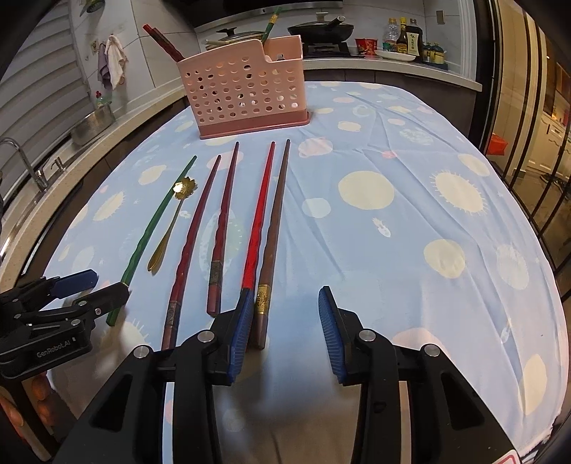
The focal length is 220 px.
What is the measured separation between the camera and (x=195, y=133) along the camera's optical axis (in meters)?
0.352

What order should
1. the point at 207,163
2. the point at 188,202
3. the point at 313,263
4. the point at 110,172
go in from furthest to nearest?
the point at 110,172 → the point at 207,163 → the point at 188,202 → the point at 313,263

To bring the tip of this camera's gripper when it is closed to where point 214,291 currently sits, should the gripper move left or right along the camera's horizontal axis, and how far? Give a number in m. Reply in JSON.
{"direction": "left", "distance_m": 0.049}

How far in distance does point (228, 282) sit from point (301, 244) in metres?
0.057

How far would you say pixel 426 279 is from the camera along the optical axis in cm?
12.3

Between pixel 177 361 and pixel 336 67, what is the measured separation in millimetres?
913

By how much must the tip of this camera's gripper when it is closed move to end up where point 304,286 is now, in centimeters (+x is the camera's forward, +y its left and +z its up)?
(0.6, -1.0, 0.8)

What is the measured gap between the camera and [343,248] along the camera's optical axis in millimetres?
149

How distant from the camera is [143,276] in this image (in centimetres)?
15.6

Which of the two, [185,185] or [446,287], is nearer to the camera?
[446,287]

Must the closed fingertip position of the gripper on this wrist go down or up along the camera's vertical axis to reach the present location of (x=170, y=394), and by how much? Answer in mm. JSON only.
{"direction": "down", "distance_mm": 58}

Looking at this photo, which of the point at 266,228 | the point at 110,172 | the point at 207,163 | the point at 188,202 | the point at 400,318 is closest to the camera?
the point at 400,318

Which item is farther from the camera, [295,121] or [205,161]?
[295,121]

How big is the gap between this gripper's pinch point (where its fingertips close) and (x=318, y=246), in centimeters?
4.6

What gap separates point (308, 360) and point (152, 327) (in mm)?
108

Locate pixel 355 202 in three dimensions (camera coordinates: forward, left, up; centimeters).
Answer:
(17.7, -5.7, 3.1)

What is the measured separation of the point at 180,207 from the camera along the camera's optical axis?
20.8 cm

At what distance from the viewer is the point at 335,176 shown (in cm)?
20.3

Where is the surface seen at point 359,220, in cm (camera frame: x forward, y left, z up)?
(16.4, -5.6, 1.5)

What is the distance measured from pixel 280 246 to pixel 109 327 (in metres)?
0.160

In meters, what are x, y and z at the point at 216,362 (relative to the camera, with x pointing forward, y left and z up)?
(0.067, 0.025, -0.043)

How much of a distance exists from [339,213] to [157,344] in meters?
0.166

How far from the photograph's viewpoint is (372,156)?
221 millimetres

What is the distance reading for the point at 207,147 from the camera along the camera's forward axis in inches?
11.70

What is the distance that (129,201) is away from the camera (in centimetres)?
24.2

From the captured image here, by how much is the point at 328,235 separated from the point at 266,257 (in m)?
0.047

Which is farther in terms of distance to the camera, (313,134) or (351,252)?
(313,134)
